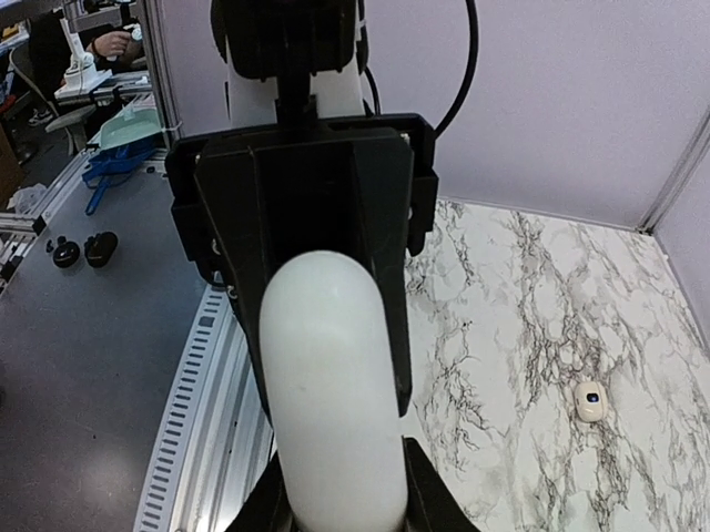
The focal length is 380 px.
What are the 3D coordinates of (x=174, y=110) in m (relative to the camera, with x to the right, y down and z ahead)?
(-0.309, -0.277, 0.609)

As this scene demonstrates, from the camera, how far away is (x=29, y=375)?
37.4 centimetres

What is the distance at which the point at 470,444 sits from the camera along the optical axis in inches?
14.63

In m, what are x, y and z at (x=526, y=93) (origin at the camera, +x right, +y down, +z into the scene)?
(0.298, -0.280, 0.541)

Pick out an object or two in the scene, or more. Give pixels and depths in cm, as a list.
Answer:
- case (331, 377): 6.1 cm
- blue dustpan (111, 166): 62.4 cm

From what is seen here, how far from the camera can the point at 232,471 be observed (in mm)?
341

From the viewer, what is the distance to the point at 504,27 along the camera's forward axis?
0.467 m

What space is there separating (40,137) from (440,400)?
3.301 m

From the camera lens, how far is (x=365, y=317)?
66mm

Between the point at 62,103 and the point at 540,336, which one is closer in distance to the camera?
the point at 540,336

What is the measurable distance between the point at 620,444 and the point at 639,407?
2.84 inches

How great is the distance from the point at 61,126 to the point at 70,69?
0.209 meters

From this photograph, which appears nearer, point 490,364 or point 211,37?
point 490,364

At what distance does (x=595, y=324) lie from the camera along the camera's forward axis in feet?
1.585

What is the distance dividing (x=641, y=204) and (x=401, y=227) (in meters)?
0.858

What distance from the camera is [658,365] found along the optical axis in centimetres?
43.5

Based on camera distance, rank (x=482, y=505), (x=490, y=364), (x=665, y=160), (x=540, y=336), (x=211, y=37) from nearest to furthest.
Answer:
(x=482, y=505) → (x=490, y=364) → (x=540, y=336) → (x=211, y=37) → (x=665, y=160)

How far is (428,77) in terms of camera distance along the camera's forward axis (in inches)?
21.52
